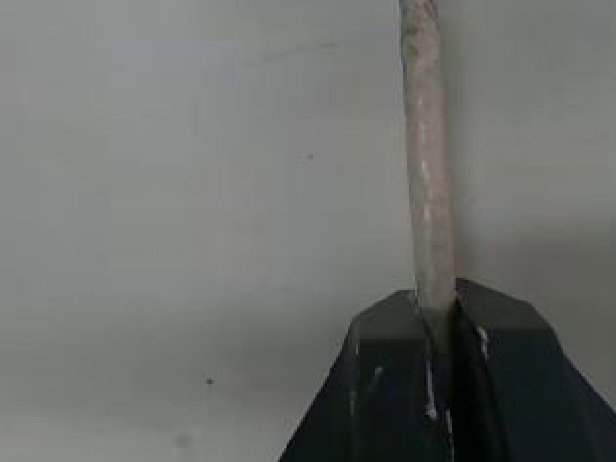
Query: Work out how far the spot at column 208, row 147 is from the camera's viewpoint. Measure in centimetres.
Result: It's roughly 10.9 centimetres from the lens.
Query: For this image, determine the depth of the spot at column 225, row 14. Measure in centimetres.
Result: Looks like 10.9 centimetres.
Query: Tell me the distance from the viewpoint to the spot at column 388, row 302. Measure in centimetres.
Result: 9.4 centimetres or so.
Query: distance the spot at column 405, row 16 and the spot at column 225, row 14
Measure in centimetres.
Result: Estimated: 2.5 centimetres.
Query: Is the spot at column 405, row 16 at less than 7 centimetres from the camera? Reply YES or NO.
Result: NO
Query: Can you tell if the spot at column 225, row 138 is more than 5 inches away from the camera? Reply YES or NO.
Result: NO
